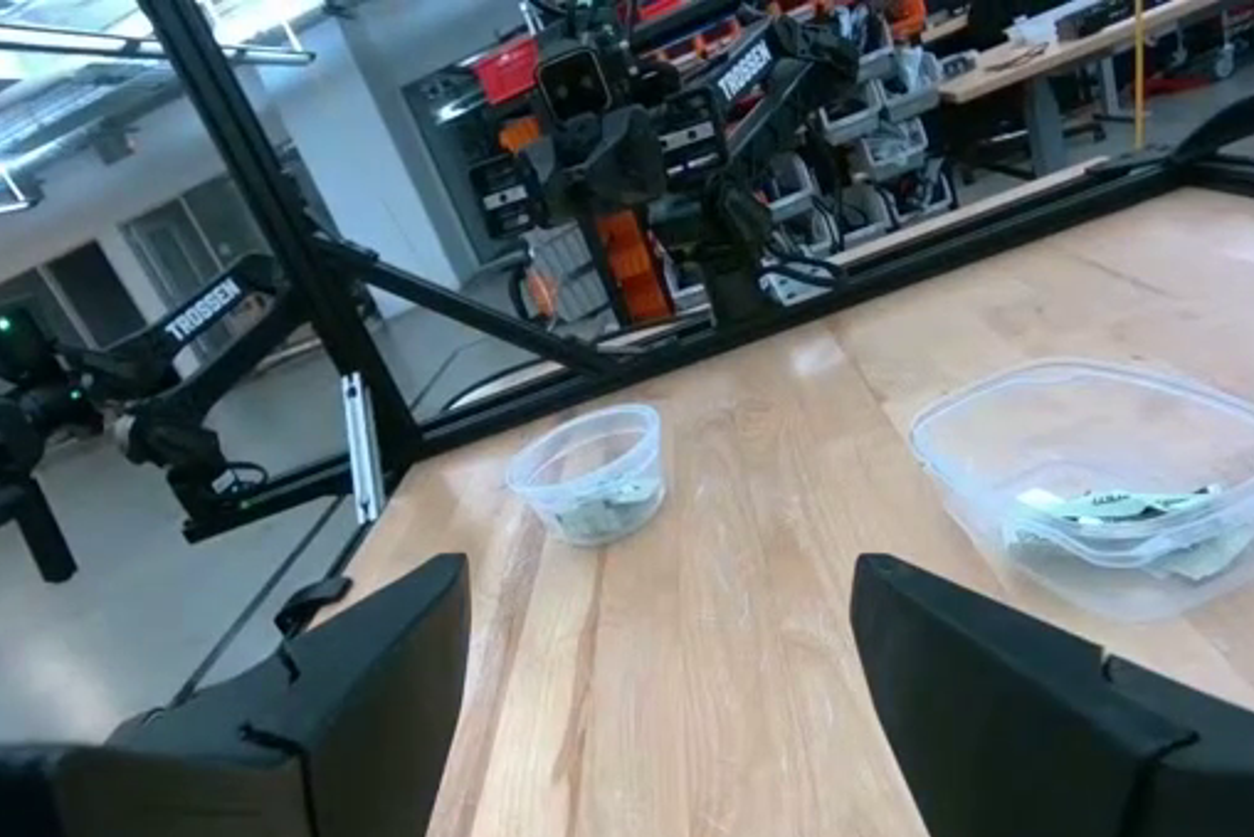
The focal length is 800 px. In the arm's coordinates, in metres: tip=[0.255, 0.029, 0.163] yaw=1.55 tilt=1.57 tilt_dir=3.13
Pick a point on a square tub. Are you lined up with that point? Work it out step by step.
Square tub: pixel (1104, 495)
Going straight down, the gripper lands: below the image
Offset right in the image ≈ 0.166 m
Offset up in the image ≈ 0.223 m
Image right, in the arm's axes = (cos(yaw), sin(yaw)) = (cos(1.55), sin(1.55)) = (0.021, 1.000)
Image up, in the arm's axes = (-sin(yaw), cos(yaw)) = (-1.000, 0.021)
Move = offset right × image right + offset up × image up = 0.166 × (0.021, 1.000) + 0.223 × (-1.000, 0.021) = (-0.220, 0.171) m
New position = tip + move = (0.255, 0.029) + (-0.220, 0.171) = (0.035, 0.200) m
Distance to move = √((-0.220)² + 0.171²) = 0.279 m
Lined up (within 0.02 m)? 0.279 ≥ 0.02, so no
